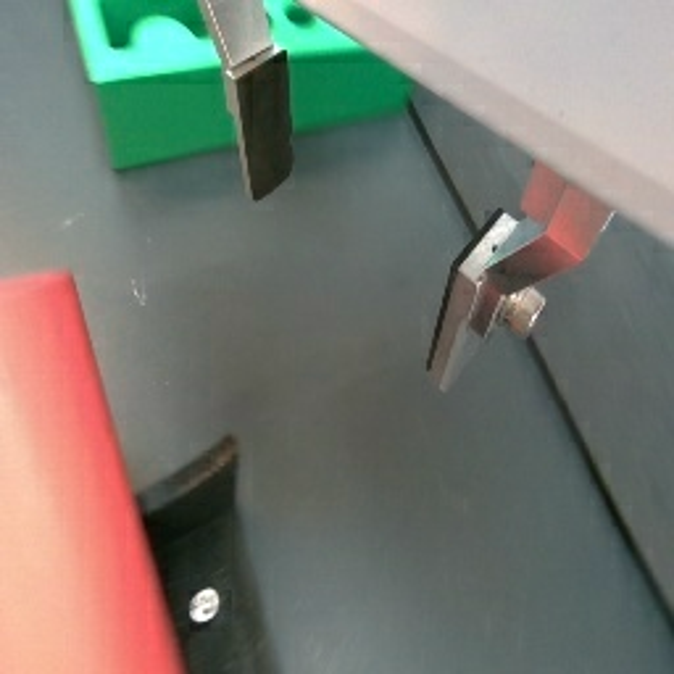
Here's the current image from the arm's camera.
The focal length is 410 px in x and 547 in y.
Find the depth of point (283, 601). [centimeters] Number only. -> 19.2
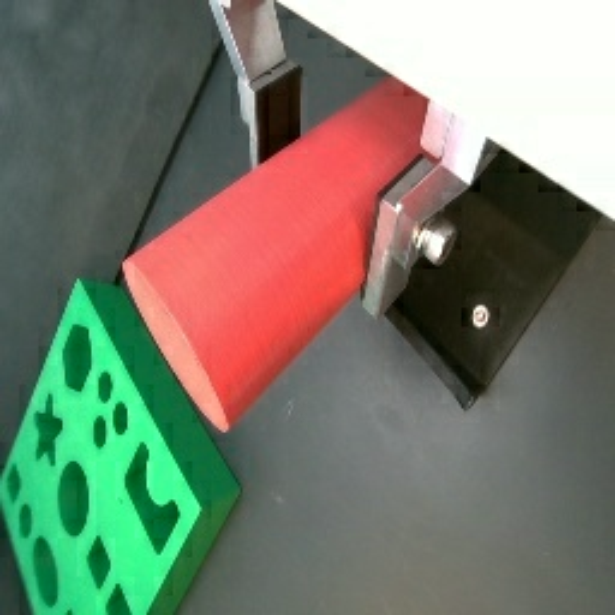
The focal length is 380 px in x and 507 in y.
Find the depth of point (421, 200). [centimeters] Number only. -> 11.2
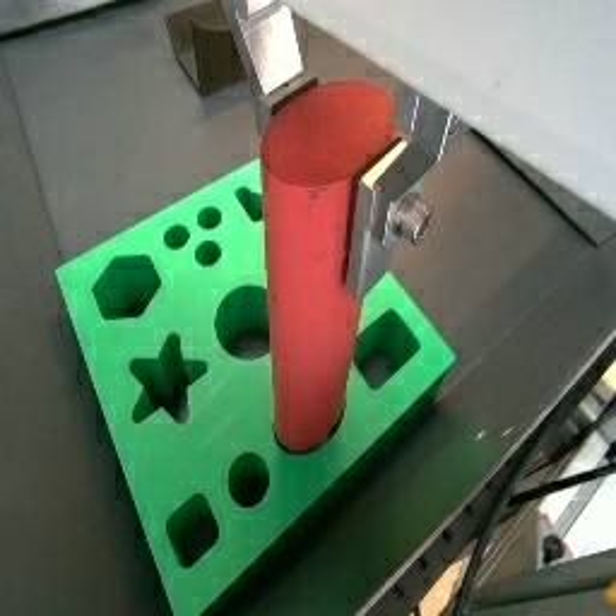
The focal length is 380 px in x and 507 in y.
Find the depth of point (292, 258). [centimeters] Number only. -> 13.4
